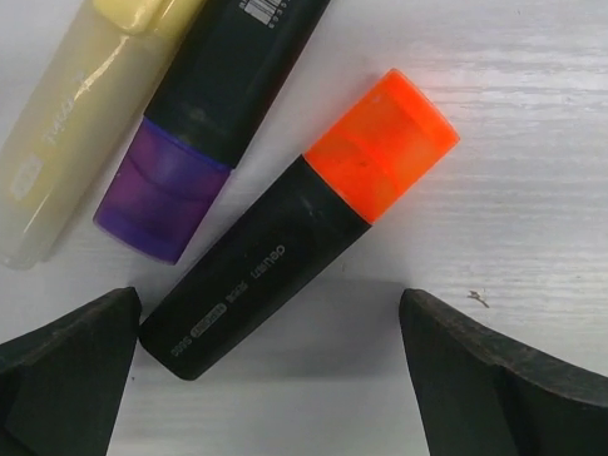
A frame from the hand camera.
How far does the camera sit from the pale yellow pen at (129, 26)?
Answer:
11.2 cm.
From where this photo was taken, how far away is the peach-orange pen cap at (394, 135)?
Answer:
11.8 cm.
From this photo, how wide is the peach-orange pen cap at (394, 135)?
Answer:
3.1 cm.
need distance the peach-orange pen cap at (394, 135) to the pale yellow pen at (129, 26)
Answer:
6.7 cm.
